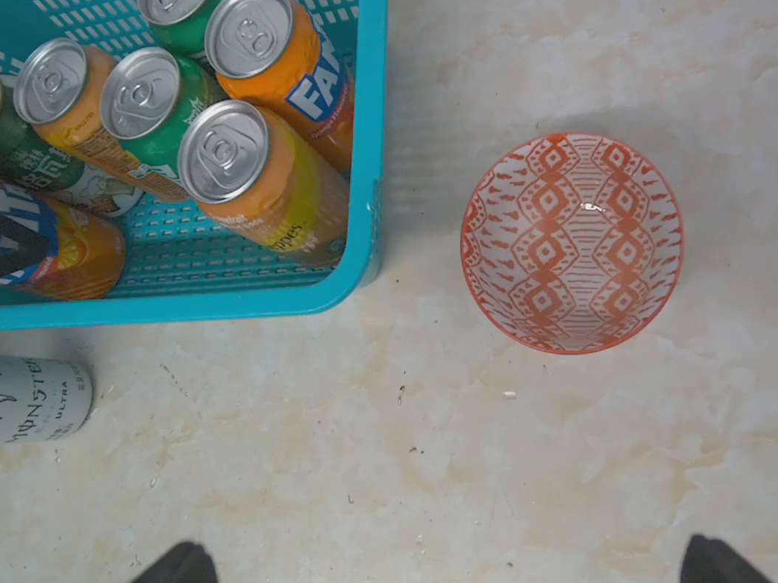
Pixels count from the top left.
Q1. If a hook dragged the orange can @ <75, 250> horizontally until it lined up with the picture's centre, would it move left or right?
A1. Right.

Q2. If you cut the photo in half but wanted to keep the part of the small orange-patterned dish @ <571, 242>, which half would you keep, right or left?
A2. Right.

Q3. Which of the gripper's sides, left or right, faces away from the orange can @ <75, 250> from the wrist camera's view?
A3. Right.

